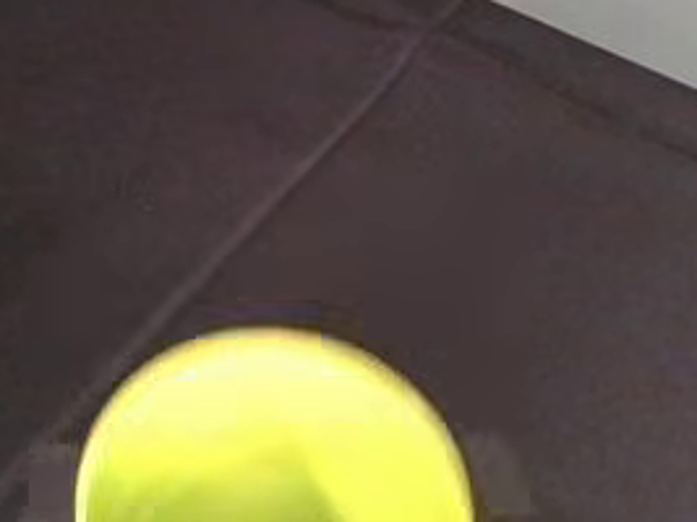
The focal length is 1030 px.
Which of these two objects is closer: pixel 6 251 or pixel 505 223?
pixel 6 251

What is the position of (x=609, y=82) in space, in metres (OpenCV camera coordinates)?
(0.102, -0.071, 0.419)

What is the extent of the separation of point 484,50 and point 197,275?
162 millimetres

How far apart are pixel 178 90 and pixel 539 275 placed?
152 millimetres

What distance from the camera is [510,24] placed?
0.44 meters

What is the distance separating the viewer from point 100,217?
1.152ft

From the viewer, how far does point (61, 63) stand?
398mm

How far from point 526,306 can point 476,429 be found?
5.0cm

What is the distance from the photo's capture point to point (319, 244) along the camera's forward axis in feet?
1.17

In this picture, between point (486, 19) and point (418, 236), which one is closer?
point (418, 236)

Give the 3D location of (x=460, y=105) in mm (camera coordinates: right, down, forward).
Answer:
(43, -60, 403)

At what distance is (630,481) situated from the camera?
0.31m

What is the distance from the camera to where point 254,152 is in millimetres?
378

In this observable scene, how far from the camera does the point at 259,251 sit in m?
0.35

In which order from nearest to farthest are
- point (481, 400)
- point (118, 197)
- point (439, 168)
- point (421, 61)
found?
1. point (481, 400)
2. point (118, 197)
3. point (439, 168)
4. point (421, 61)

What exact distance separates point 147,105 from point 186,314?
0.10 metres

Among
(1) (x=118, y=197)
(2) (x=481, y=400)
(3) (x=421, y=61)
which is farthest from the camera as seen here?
(3) (x=421, y=61)

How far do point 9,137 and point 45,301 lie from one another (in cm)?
7.8

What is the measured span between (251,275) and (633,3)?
470 millimetres

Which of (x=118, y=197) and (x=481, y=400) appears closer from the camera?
(x=481, y=400)

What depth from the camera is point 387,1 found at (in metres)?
0.44

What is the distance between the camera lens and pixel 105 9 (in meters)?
0.42

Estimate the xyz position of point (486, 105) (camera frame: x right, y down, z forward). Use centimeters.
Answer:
(5.3, -6.1, 40.5)
